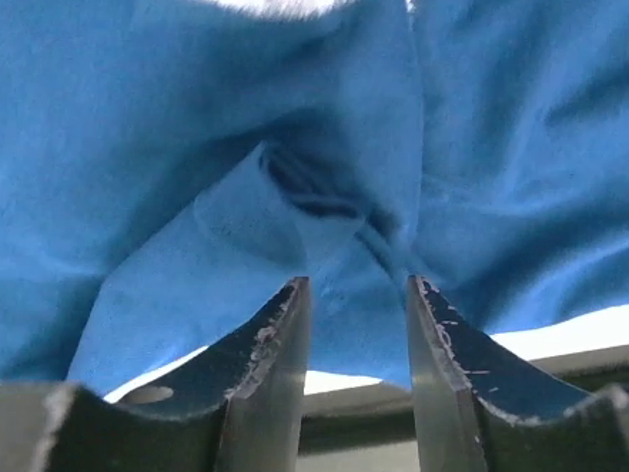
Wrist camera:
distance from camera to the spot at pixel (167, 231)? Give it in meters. Roughly 0.162 m.
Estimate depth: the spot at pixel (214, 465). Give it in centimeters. I'd say 6.2 cm.
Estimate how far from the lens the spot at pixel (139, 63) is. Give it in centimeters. Maybe 14.4 cm.
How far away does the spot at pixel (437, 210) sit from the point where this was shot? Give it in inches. Close to 7.2 in.
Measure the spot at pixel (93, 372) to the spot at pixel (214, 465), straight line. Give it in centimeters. Approximately 14.2 cm.
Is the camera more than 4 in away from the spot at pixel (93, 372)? Yep.
